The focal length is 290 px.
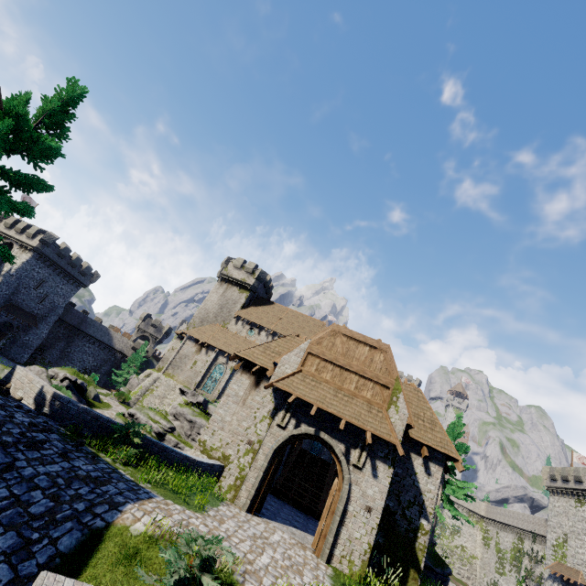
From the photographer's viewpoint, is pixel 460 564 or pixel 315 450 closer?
pixel 315 450

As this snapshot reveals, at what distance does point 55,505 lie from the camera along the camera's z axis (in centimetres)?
639

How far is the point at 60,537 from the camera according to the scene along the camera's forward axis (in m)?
5.83

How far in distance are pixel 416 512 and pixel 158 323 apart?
195ft

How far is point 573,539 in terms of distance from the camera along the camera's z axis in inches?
1558

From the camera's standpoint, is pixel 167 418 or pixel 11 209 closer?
pixel 11 209

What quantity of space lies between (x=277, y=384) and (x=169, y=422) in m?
11.4

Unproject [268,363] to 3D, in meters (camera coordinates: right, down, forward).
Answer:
(-1.45, 4.23, 17.45)

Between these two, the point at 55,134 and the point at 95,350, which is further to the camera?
the point at 95,350

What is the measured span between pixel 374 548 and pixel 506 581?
65453 millimetres

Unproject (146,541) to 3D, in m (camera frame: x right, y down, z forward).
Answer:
(-3.23, 5.50, 6.48)

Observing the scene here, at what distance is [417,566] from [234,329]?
32870 millimetres

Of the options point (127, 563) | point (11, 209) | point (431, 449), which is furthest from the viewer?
point (431, 449)

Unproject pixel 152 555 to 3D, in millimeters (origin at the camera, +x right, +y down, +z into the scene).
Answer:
(-3015, 5627, 6285)

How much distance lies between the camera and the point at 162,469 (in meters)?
10.7

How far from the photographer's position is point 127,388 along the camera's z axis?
114 feet

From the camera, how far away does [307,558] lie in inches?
402

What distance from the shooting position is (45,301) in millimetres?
45938

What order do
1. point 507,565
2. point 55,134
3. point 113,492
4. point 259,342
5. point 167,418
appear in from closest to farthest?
point 113,492 < point 55,134 < point 167,418 < point 259,342 < point 507,565

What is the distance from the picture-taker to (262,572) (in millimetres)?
7418

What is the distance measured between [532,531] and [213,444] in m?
65.4

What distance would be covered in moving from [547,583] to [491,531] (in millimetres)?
23054

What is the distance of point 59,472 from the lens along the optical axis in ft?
24.0
